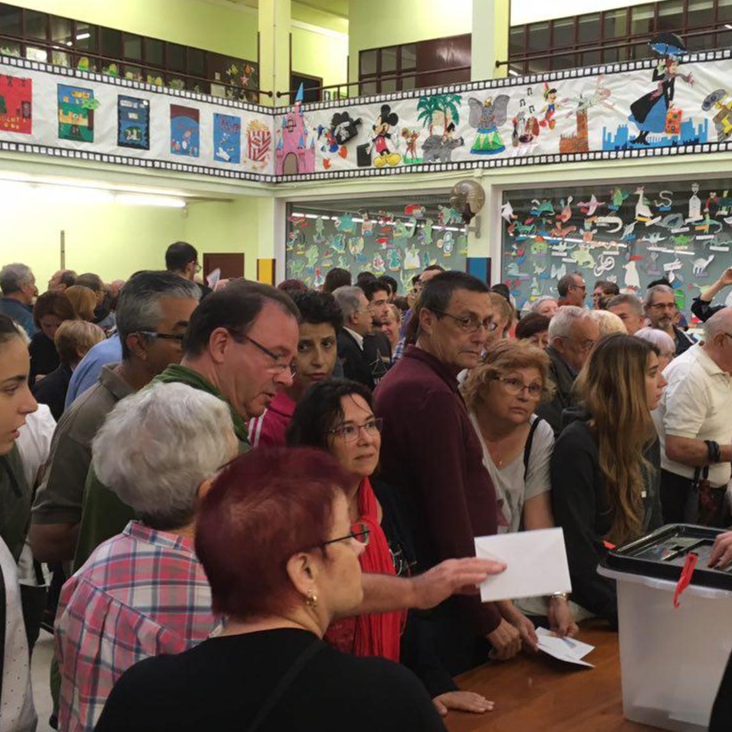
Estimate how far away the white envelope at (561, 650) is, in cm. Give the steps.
Opposite edges: (535, 632), (592, 651)
True size ≈ 16.0 cm
Size in the image = √((592 - 535)² + (651 - 632)²) = 60 px
Focal length ≈ 990 px
Distance from the camera = focal length × true size / size in the image = 990 × 16.0 / 60 = 264.0 cm
